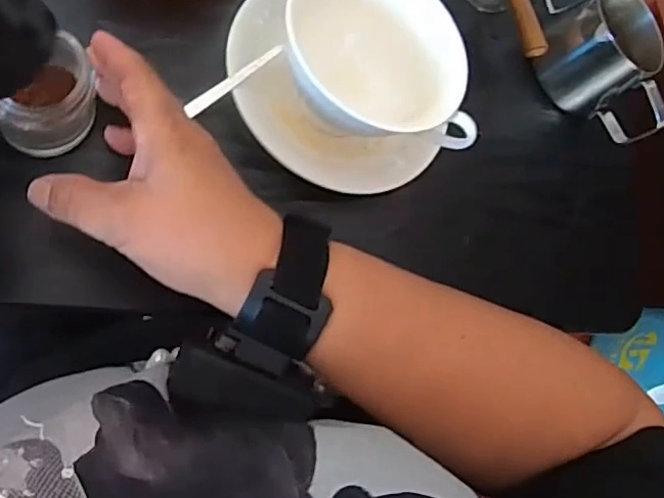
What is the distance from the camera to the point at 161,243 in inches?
10.03

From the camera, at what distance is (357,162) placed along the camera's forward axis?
370 millimetres

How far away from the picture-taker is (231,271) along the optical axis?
0.850 ft

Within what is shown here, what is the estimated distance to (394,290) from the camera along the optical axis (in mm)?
276

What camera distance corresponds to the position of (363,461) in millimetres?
228

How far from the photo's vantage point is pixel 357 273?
0.274 meters

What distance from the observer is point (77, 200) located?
26.1 centimetres
